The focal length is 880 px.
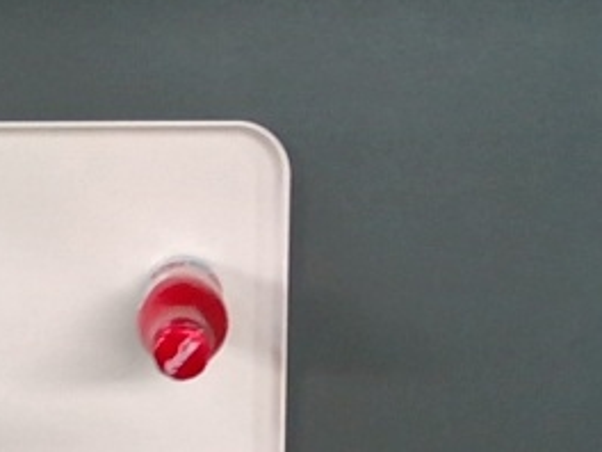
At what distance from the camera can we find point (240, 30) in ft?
1.932

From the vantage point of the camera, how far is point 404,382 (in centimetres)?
62.3

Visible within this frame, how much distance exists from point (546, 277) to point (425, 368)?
0.103 metres

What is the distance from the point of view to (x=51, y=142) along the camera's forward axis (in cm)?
57.4

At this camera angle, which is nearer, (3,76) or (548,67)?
(3,76)

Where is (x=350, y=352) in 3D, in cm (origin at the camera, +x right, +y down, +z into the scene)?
(3.3, 8.8, 61.5)

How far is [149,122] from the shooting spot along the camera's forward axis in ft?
1.913

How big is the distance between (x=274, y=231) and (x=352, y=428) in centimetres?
15.0

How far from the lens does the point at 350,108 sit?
1.979ft

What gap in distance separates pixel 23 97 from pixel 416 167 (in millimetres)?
263

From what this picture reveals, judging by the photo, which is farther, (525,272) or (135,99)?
(525,272)

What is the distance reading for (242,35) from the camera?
0.589 meters

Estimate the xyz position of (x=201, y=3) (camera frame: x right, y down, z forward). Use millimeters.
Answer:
(-66, -141, 584)

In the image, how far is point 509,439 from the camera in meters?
0.638

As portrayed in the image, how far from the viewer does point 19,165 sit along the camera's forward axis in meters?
0.572

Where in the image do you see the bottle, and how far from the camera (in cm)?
(181,323), 43.3 cm

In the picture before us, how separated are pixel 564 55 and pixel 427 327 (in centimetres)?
19.8
